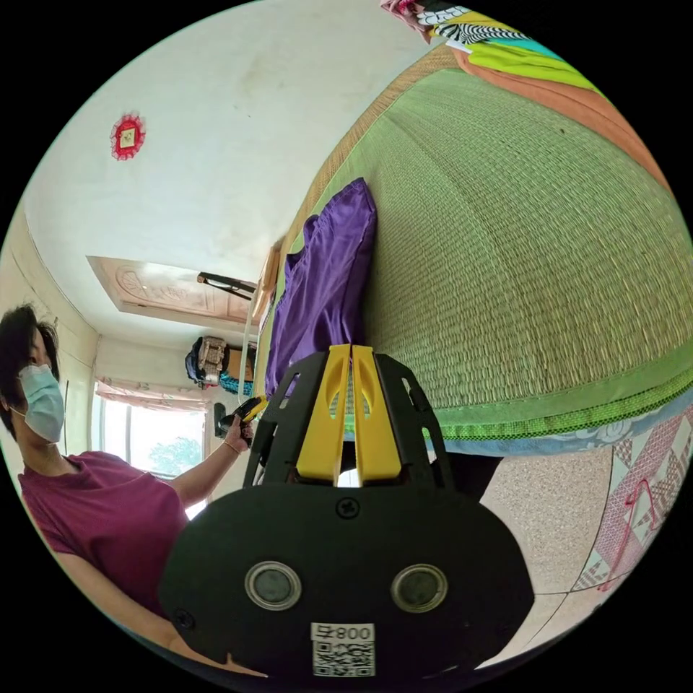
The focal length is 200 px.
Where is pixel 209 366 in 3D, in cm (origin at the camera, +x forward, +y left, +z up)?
(206.5, 166.9, -16.6)

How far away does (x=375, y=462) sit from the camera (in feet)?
0.205

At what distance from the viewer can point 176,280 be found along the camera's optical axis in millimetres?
1293

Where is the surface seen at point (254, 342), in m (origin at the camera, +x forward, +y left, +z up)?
(2.452, 1.245, 0.125)

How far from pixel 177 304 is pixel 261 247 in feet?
4.547

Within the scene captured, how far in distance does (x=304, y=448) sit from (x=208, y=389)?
3343mm

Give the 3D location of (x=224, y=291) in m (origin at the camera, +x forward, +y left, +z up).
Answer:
(1.561, 1.128, 0.534)

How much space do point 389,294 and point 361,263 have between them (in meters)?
0.066

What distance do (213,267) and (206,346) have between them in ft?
4.186

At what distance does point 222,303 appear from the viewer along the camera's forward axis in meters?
1.743

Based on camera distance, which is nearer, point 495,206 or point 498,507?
point 495,206

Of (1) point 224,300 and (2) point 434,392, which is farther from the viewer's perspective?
(1) point 224,300

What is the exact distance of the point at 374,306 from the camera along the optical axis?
0.245 meters

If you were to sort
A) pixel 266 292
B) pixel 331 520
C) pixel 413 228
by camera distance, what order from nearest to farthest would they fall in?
pixel 331 520 < pixel 413 228 < pixel 266 292

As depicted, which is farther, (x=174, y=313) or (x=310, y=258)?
(x=174, y=313)

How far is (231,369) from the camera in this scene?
2.322m

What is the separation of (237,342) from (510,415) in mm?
2811

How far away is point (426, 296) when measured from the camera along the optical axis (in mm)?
175

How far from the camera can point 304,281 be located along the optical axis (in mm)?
463

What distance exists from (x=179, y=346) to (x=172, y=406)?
34.74 inches

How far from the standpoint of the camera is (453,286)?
151mm

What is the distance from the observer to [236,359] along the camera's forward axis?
2408mm

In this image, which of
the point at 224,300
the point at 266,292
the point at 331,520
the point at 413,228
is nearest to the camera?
the point at 331,520
